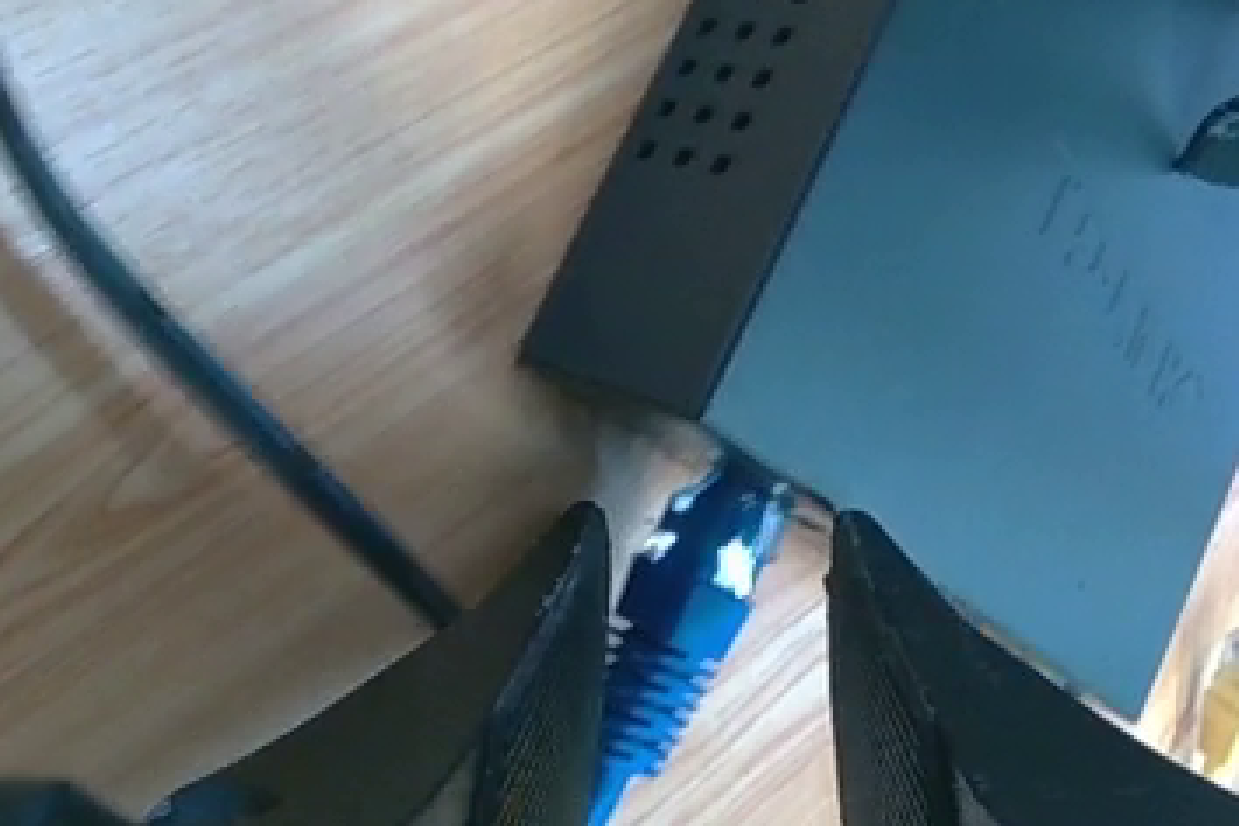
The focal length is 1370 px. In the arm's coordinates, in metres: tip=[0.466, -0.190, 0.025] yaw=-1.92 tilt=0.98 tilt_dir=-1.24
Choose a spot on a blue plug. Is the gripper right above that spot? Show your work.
Blue plug: at (687, 589)
Going straight down, the gripper lands at: (713, 540)
Gap right in the image ≈ -0.006 m
Gap up in the image ≈ -0.003 m
Image right, in the arm's axes = (cos(yaw), sin(yaw)) = (cos(-1.92), sin(-1.92)) = (-0.342, -0.940)
Image up, in the arm's axes = (-sin(yaw), cos(yaw)) = (0.940, -0.342)
Move = gap right · image right + gap up · image up = -0.006 · (-0.342, -0.940) + (-0.003) · (0.940, -0.342) = (-0.001, 0.007) m
Target = tip + move = (0.466, -0.190) + (-0.001, 0.007) = (0.465, -0.183) m
Distance to move = √((-0.001)² + 0.007²) = 0.007 m
Lined up (within 0.02 m)? 0.007 < 0.02, so yes
